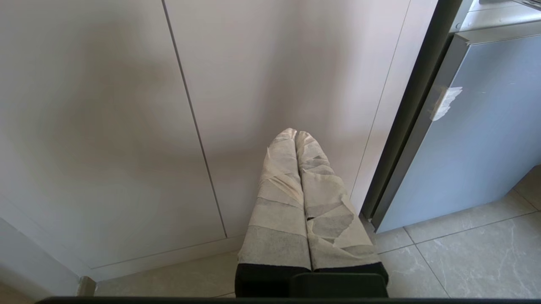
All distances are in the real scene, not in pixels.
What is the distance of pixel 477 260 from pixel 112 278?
4.374ft

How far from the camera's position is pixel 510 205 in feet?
3.903

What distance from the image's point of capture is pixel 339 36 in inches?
21.61

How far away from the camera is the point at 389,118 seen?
2.501ft

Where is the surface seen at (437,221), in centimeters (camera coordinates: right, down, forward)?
(71.2, 27.9, 114.8)

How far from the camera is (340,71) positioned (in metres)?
0.609

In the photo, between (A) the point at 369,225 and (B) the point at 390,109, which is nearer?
(B) the point at 390,109

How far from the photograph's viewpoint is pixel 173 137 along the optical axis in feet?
2.014

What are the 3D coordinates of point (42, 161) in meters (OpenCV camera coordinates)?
(-0.454, 0.014, 0.562)

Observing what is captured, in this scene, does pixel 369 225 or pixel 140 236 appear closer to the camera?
pixel 140 236

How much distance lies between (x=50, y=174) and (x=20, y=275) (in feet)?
0.904

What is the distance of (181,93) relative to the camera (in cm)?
54.5

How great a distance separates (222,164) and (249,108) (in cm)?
17.9

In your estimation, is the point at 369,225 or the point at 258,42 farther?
the point at 369,225

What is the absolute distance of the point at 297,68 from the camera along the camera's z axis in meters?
0.576

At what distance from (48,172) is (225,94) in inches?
16.04

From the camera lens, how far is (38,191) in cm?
60.9

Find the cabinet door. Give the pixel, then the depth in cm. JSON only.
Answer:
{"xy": [105, 126], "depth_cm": 54.9}
